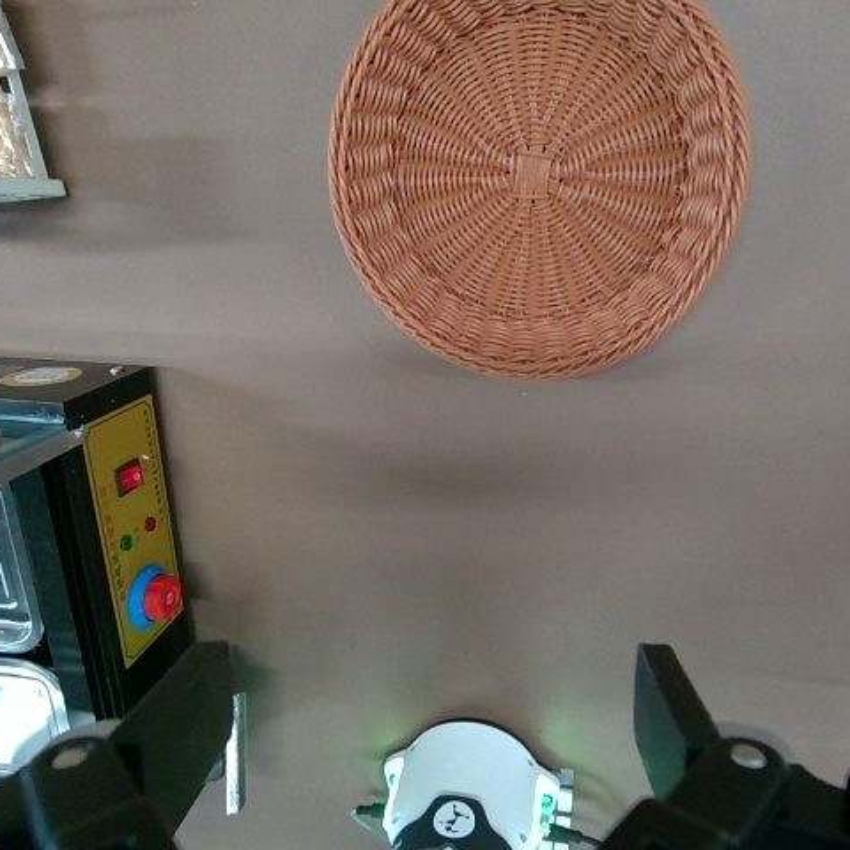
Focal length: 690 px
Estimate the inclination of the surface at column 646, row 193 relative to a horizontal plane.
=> 4°
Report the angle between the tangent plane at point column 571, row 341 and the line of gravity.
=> 32°
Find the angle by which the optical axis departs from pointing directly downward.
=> 23°
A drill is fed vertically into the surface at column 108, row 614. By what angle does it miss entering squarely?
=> 76°
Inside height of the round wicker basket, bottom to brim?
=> 4.8cm
